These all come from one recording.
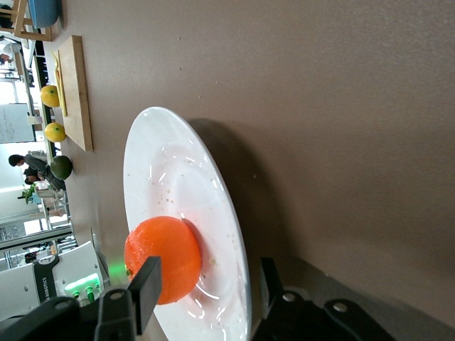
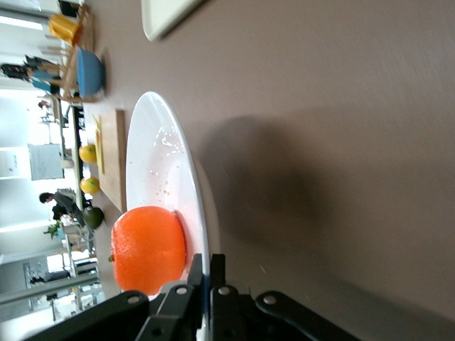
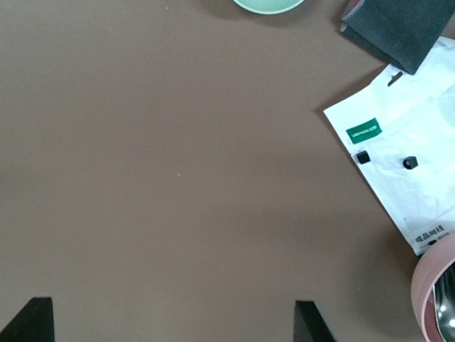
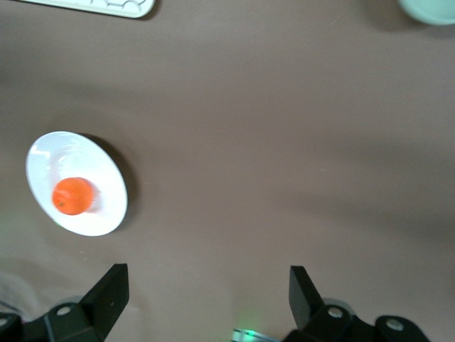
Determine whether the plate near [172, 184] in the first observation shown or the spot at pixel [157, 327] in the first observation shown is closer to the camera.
plate near [172, 184] in the first observation shown

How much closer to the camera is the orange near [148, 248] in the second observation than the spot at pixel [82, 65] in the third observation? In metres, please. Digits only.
0.291

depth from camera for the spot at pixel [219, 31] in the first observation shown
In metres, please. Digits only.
0.191

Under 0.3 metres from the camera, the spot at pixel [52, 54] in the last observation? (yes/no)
No.

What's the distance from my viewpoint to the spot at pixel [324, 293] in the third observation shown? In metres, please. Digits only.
0.623

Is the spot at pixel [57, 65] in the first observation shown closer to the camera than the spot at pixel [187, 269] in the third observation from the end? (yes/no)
No.

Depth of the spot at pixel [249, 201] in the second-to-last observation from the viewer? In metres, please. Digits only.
0.572

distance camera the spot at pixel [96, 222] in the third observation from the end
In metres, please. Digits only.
1.015

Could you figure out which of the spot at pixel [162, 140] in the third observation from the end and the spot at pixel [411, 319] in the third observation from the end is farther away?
spot at pixel [162, 140] in the third observation from the end

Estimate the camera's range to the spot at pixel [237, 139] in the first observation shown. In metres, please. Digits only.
0.192

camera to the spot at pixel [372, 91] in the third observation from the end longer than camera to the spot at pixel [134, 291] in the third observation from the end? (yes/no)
Yes.

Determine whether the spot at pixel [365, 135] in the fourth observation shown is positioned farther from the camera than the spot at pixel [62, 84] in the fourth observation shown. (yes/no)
No.

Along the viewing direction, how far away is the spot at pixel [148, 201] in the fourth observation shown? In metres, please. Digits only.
0.553

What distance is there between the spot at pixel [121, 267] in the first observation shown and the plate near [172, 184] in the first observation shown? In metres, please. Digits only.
0.361

